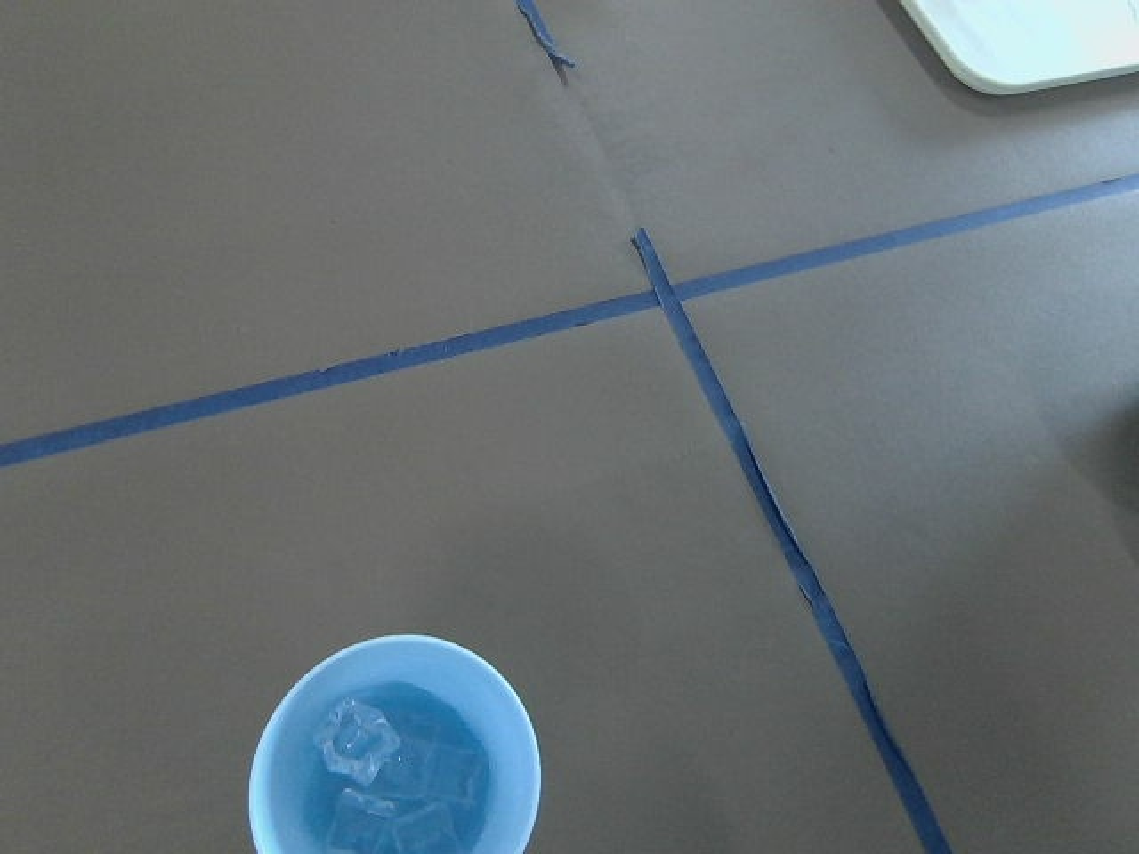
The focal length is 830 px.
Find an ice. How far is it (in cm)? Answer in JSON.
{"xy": [358, 739], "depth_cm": 26.3}
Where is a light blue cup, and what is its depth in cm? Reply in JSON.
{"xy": [433, 666], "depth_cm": 24.8}
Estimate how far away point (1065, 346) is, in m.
0.433
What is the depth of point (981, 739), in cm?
33.6
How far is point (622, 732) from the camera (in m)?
0.317
